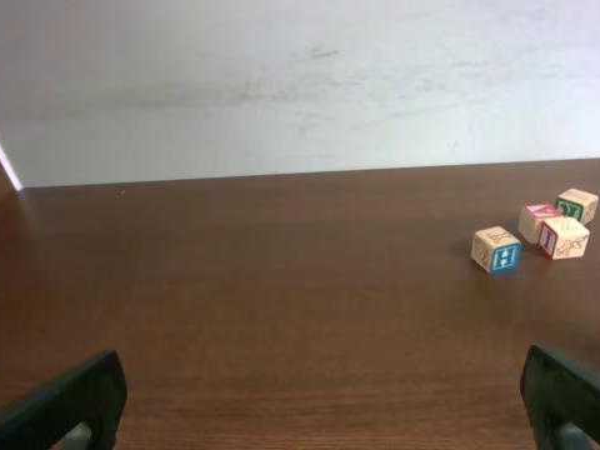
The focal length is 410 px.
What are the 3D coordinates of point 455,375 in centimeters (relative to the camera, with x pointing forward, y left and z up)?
(28.4, -11.2, -10.9)

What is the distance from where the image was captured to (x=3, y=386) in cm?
32.8

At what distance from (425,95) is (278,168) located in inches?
9.43

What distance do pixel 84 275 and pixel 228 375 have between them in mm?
236

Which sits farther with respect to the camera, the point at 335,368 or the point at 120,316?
the point at 120,316

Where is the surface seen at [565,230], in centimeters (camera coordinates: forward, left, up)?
(36.8, -25.3, -0.5)

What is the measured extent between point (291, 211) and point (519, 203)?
283mm

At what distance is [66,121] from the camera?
0.630m

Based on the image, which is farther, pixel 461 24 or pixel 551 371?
pixel 461 24

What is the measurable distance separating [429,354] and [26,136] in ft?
2.192

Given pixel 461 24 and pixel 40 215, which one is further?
pixel 40 215

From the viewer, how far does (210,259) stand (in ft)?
1.479

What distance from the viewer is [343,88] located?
0.557 m

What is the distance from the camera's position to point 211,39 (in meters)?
0.545

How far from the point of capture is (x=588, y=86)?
0.519 metres

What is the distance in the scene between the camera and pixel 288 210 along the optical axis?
530 mm

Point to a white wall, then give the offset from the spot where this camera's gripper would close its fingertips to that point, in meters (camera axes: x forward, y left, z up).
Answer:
(325,88), offset (0.465, -0.031, 0.223)

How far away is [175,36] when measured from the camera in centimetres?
54.9
